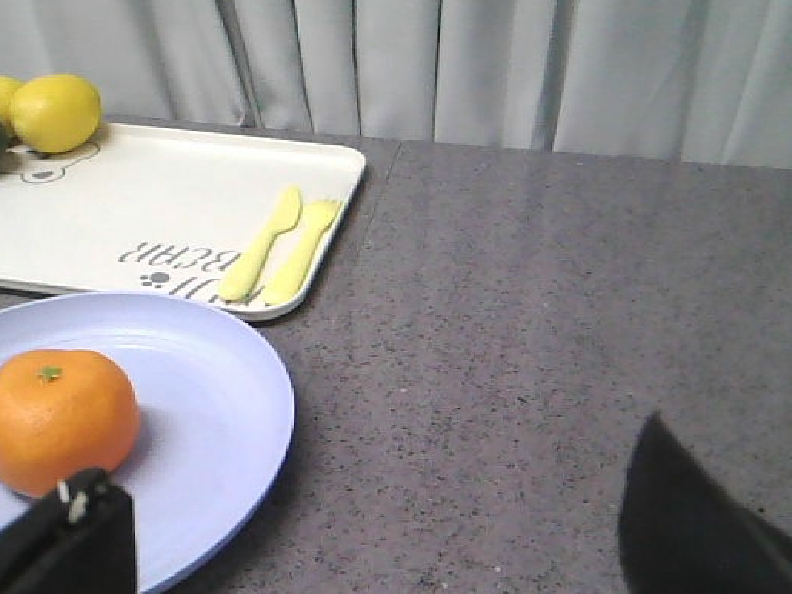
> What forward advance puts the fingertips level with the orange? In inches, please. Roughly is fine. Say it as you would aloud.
Eight inches
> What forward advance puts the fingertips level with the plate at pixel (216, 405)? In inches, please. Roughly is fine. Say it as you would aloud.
Eleven inches
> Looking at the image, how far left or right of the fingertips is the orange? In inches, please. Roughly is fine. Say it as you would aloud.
Five inches to the left
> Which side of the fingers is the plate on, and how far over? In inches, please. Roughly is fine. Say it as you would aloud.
Three inches to the left
